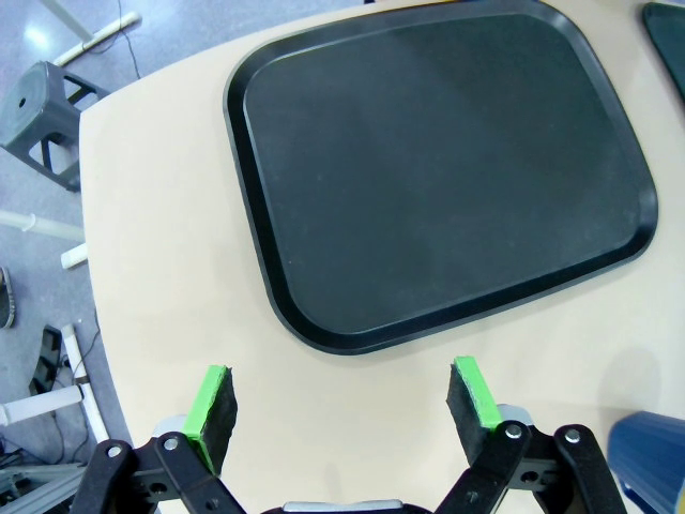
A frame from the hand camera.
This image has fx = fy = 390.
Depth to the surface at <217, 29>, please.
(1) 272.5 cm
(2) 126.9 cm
(2) 126.9 cm
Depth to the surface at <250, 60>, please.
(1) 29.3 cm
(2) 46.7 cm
(1) 29.3 cm
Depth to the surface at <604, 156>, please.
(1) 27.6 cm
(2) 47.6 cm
(1) 27.6 cm
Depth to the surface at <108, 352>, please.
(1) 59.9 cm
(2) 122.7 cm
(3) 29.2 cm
(3) 29.2 cm
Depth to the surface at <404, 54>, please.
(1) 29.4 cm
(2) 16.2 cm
(1) 29.4 cm
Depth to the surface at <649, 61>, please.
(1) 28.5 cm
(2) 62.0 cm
(1) 28.5 cm
